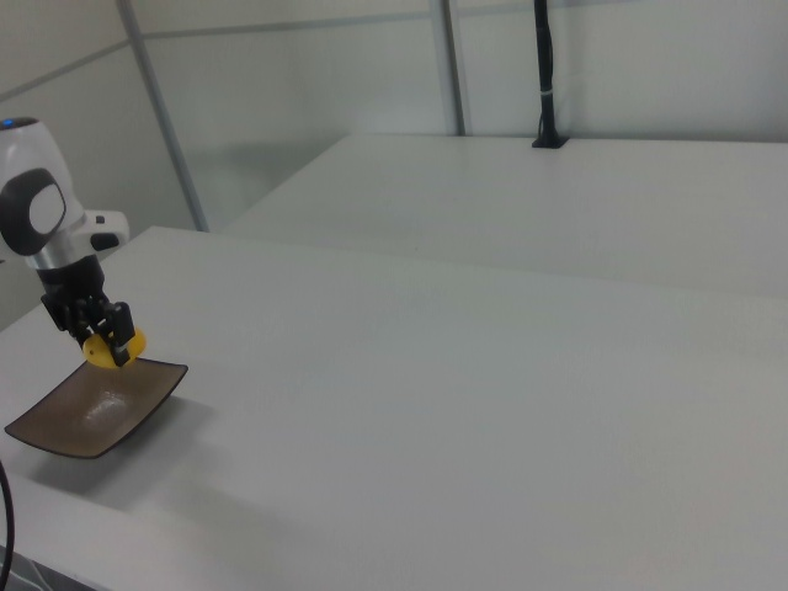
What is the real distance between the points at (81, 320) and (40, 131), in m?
0.27
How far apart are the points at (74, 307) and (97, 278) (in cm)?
6.3
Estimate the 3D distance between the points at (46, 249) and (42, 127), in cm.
14.8
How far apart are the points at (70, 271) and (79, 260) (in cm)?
3.0
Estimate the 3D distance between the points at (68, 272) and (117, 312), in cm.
8.0
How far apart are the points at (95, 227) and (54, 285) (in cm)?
9.4
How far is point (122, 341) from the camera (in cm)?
101.5
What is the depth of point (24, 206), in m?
0.82
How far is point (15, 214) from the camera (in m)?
0.81
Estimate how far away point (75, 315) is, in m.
1.03
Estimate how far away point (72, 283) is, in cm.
96.5
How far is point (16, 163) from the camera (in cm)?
84.1
